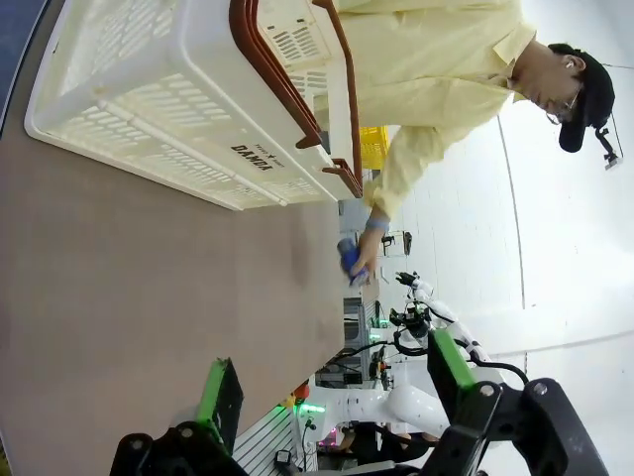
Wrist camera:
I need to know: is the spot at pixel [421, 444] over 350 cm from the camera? no
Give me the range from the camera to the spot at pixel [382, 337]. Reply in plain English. Roughly 285 cm.
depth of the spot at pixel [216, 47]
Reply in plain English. I'd estimate 17 cm.
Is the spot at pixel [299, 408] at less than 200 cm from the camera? yes
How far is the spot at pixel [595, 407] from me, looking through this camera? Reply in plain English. It's 365 cm away.
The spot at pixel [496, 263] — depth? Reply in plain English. 435 cm, roughly.
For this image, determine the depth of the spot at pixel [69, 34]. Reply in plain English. It's 22 cm away.
